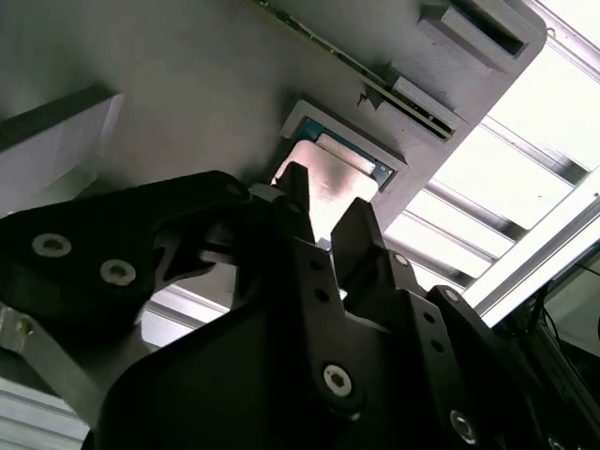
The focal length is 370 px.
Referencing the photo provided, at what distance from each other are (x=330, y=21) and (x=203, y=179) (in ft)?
0.285

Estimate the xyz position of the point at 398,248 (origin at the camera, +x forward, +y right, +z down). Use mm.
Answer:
(212, 57, 15)

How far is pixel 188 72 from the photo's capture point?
16.0cm

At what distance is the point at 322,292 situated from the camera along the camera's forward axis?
0.085 meters

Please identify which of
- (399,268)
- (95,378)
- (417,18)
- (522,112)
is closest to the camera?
(95,378)

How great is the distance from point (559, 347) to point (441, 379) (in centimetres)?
122.5

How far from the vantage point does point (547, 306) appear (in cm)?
114.8

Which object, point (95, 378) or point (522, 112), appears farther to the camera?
point (522, 112)

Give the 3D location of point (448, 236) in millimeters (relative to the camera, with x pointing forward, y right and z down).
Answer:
(207, 84, 8)

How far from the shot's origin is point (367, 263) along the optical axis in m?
0.128

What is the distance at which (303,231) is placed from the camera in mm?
110

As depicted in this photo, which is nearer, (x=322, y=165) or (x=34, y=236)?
(x=34, y=236)

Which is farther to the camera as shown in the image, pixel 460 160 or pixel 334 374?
pixel 460 160

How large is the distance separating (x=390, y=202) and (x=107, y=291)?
0.149 meters

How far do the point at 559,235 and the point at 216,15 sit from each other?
20.7 cm

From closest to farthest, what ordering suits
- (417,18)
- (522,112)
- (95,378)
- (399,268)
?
1. (95,378)
2. (399,268)
3. (417,18)
4. (522,112)

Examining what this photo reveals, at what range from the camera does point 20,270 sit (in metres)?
0.062

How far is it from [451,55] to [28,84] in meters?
0.185

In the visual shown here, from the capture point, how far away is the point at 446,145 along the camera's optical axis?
172 mm

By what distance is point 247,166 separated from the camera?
18.2 centimetres

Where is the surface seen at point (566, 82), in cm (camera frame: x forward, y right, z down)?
(16.1, 11.8, -6.2)

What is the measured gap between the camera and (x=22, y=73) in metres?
0.163
